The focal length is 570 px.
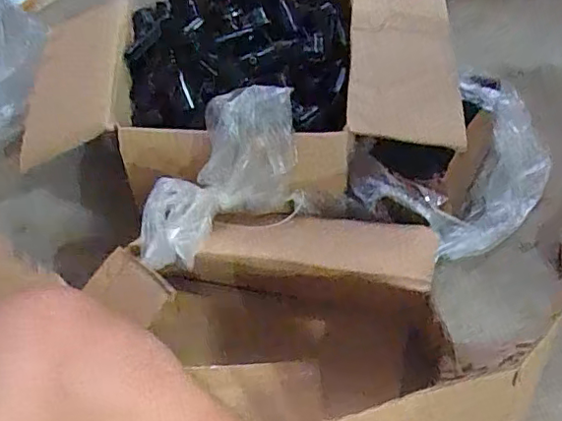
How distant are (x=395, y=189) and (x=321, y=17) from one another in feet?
0.936

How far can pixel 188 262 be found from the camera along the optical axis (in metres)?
0.561

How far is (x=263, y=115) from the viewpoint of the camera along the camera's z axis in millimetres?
623

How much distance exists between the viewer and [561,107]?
795 millimetres

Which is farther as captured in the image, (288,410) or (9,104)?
(9,104)

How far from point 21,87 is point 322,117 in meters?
0.476

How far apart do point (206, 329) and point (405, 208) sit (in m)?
0.282

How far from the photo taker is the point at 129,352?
410mm

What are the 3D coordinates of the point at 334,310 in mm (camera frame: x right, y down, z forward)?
(59, 111, 633)

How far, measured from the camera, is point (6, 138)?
2.838ft

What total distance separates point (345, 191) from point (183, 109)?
224 millimetres

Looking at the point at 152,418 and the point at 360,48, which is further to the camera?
the point at 360,48

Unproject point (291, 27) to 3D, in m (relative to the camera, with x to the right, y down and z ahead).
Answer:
(0.014, -0.242, 0.752)

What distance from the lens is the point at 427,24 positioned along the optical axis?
29.81 inches

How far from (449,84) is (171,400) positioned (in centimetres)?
49.0

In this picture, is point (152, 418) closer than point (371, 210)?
Yes

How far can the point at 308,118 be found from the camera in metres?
0.678

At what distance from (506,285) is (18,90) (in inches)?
28.72

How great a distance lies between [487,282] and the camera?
65.0 cm

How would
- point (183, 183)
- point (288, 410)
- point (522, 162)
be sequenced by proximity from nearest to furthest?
point (288, 410)
point (183, 183)
point (522, 162)

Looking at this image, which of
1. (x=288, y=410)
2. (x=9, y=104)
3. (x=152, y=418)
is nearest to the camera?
(x=152, y=418)

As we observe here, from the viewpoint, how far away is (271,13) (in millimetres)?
746

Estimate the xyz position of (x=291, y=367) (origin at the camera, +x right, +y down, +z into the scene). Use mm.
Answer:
(10, 147, 535)
